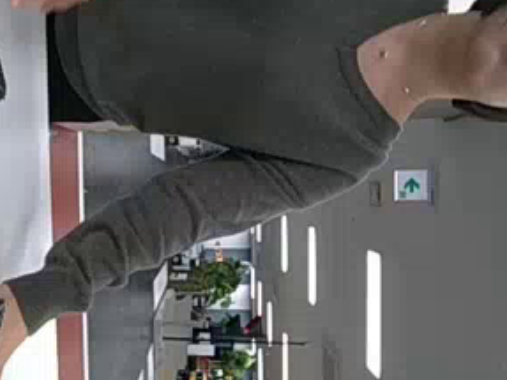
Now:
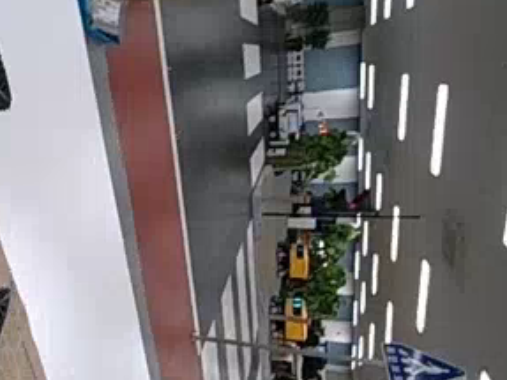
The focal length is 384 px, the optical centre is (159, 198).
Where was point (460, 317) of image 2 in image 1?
out of view
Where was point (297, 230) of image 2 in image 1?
[197, 357]
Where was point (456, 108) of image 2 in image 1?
[323, 247]
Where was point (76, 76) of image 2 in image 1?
[43, 203]
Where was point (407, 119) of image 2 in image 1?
[288, 253]
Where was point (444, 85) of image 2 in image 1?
[312, 227]
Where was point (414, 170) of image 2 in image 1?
[296, 299]
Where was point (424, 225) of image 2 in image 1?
[308, 351]
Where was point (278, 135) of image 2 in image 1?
[180, 260]
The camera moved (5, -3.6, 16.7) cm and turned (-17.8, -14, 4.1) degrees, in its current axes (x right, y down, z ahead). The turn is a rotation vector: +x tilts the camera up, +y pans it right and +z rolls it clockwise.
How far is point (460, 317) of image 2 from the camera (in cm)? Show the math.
In image 1: out of view, so can't triangulate
Estimated depth ≈ 466.2 cm
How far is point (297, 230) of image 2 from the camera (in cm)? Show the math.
In image 1: (197, 357)
Lens distortion: small
With the camera's turn undone = (197, 357) rotated by (17.8, 14, -4.1) degrees = (297, 228)
Parallax in y = 228 - 230 = -2 px, too small to triangulate
Estimated depth ≈ 1107.1 cm
